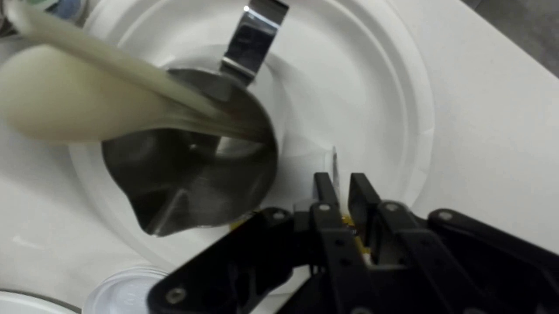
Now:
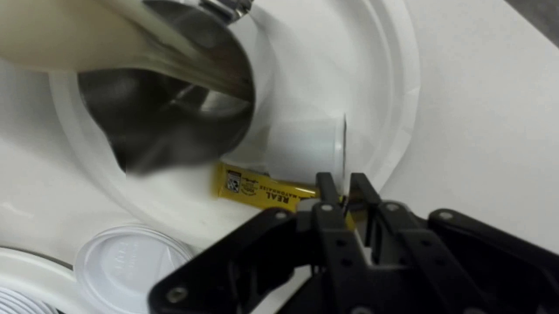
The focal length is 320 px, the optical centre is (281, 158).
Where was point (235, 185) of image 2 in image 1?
hidden
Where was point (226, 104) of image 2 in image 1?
[238, 145]
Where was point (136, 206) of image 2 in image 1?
[147, 249]
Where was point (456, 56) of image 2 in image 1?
[469, 96]
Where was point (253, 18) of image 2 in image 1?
[267, 65]
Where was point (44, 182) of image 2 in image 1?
[54, 225]
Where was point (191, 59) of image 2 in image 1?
[210, 115]
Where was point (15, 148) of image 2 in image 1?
[26, 192]
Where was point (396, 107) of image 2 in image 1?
[411, 148]
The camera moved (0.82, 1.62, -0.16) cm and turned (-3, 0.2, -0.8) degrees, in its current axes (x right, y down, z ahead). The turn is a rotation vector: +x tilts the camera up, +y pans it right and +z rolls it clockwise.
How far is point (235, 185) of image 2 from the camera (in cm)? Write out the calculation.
Same point in image 1: hidden, so can't triangulate
Estimated depth ≈ 22.5 cm
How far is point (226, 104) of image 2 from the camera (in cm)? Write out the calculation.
Same point in image 1: (238, 145)
Lens distortion: small
Without the rotation = (238, 145) rotated by (3, -0.2, 0.8) degrees = (237, 128)
Parallax in y = 128 - 104 = 24 px
Pixels from centre = 128 - 158 = -30 px
Depth = (focal length * move down - pixels from centre * move ahead) / parallax = (320 * 1.62 - (-30) * (-0.16)) / 24 = (518.4 - 4.8) / 24 = 513.6 / 24 = 21.4 cm
